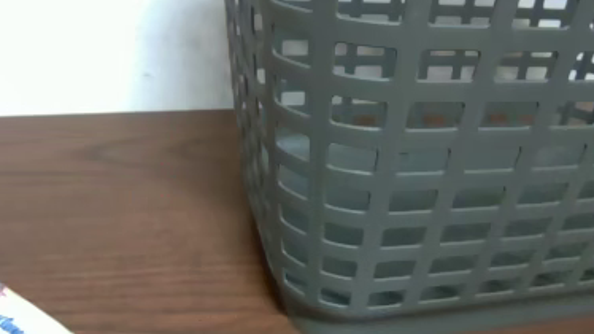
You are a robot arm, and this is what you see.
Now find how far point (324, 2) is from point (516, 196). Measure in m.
0.136 metres

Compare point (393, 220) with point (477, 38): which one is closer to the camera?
Point (477, 38)

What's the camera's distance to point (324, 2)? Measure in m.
0.186 metres

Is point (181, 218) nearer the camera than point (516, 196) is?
No

